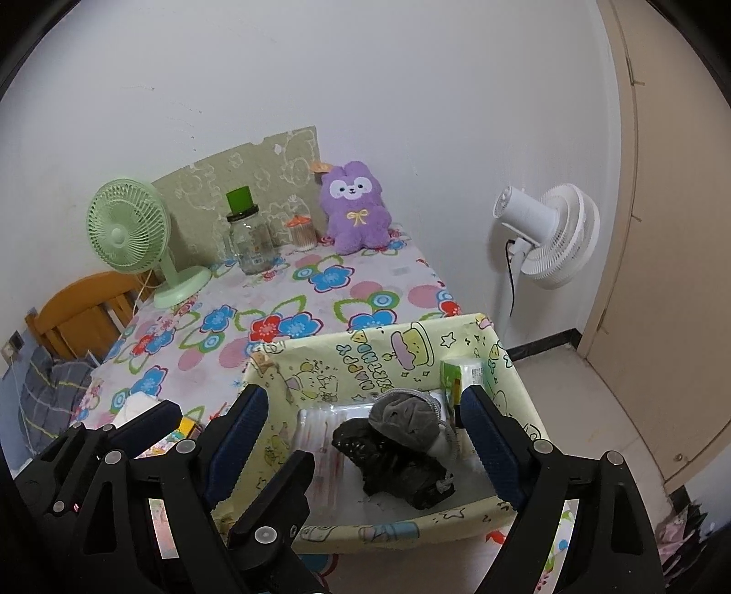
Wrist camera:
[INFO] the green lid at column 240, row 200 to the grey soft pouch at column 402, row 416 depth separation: 306 millimeters.
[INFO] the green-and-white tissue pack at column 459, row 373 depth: 186 millimeters.
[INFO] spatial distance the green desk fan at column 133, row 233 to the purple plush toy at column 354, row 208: 467 millimeters.
